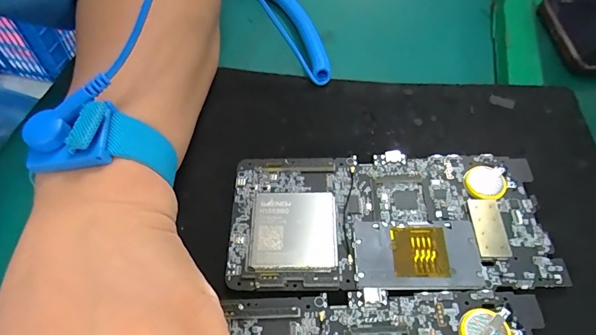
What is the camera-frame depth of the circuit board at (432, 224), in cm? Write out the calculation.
Opposite edges: (225, 263), (563, 260)
Actual size across the line of sight ≈ 16.9 cm
Apparent size = √((563 - 225)² + (263 - 260)²) = 338 px
Focal length ≈ 390 px
Depth = focal length · actual size / apparent size = 390 · 16.9 / 338 = 19.5 cm
